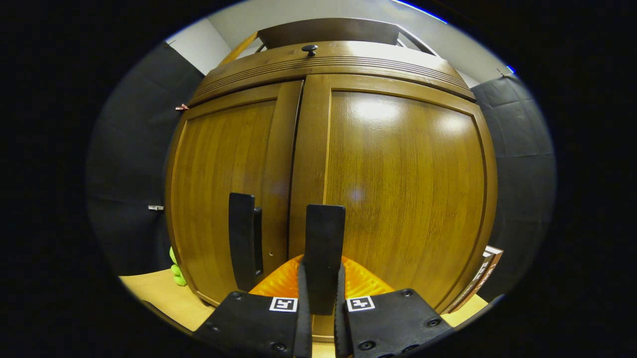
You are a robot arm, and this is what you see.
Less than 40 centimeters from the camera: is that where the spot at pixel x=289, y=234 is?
Yes
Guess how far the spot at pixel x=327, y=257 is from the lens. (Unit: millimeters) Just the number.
109
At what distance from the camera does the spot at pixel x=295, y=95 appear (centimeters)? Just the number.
17.5
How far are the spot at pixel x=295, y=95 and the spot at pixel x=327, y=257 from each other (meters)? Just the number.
0.205
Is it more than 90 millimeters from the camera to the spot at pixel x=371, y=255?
Yes
